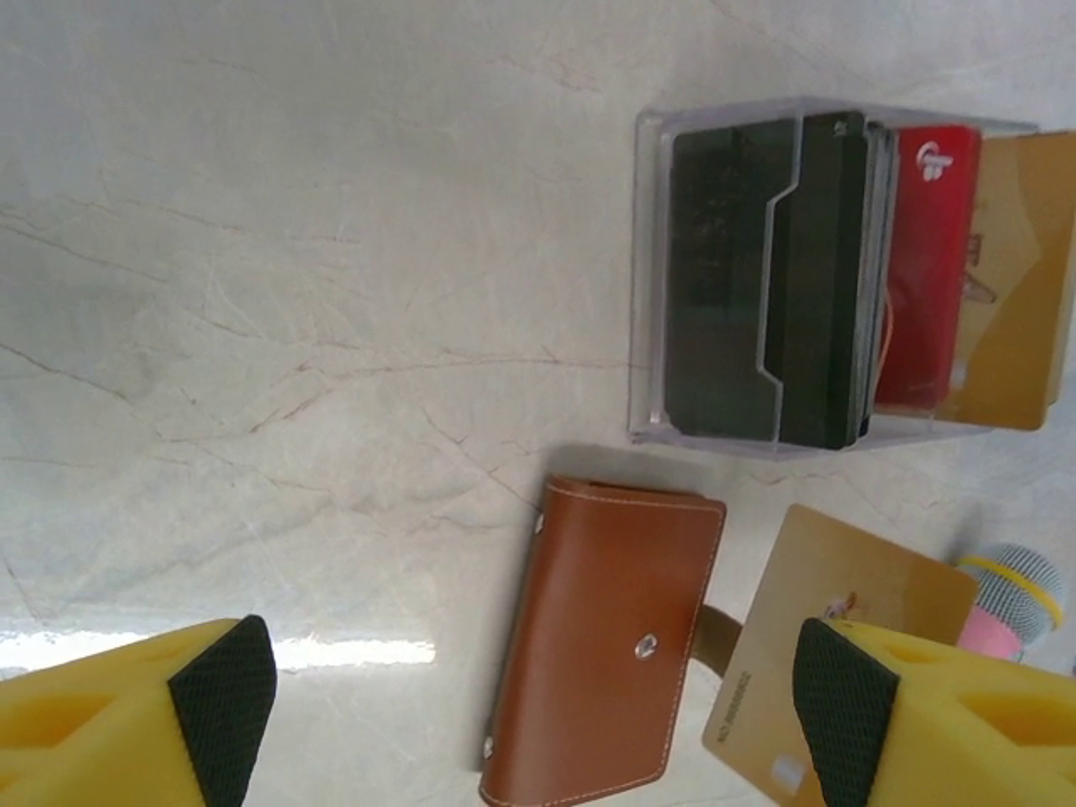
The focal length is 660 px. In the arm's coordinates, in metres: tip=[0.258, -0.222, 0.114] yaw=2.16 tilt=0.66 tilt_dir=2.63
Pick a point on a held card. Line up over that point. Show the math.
Held card: pixel (816, 580)
Going straight down, the gripper lands at: (318, 491)
Error right in the picture ≈ 0.124 m
Error up in the picture ≈ -0.035 m
Picture right, in the arm's axes = (cos(yaw), sin(yaw)) = (cos(2.16), sin(2.16)) = (-0.556, 0.831)
Picture up, in the arm's axes = (-sin(yaw), cos(yaw)) = (-0.831, -0.556)
Move = error right * picture right + error up * picture up = 0.124 * (-0.556, 0.831) + (-0.035) * (-0.831, -0.556) = (-0.040, 0.123) m
New position = tip + move = (0.258, -0.222) + (-0.040, 0.123) = (0.218, -0.099) m
Length of the move = sqrt((-0.040)^2 + 0.123^2) = 0.129 m
Lined up to begin with (within 0.02 m)? 0.129 >= 0.02, so no
